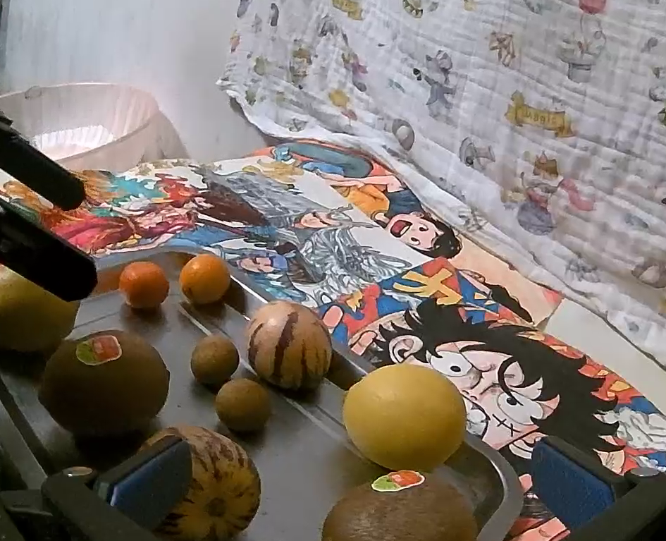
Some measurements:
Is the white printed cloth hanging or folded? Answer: The cloth is hanging up behind the table area.
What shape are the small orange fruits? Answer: Round, like small balls
Compute the depth of the striped melon near 215,498 in camera coordinates. Answer: 18 cm.
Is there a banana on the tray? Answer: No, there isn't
camera to the yellow lemon near 403,417 distance pls Answer: 25 cm.
